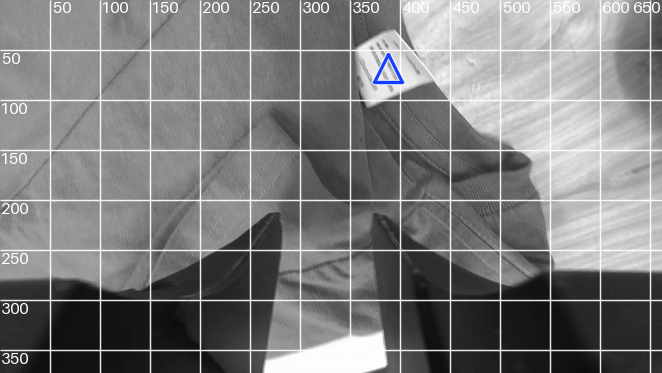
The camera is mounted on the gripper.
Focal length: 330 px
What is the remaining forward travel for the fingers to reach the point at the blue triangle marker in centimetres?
4.5 centimetres

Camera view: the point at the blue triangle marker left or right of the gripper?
right

